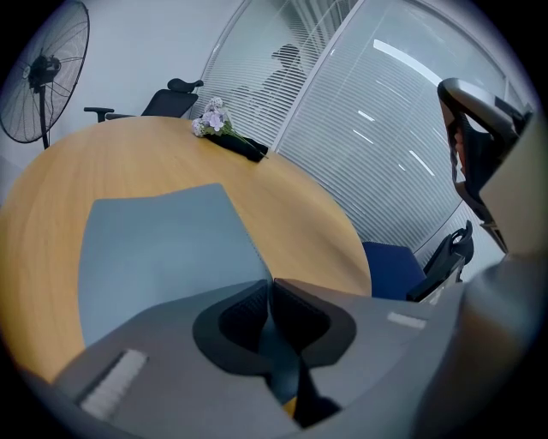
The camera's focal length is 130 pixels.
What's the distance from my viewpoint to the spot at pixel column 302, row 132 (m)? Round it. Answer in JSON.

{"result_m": 0.66}

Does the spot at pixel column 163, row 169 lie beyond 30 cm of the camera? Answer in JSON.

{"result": false}

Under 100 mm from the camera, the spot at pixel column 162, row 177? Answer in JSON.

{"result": false}

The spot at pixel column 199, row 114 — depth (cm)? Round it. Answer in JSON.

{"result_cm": 96}

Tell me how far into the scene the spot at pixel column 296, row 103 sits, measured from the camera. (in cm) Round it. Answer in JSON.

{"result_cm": 59}

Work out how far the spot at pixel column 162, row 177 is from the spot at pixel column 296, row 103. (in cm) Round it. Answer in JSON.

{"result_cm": 80}

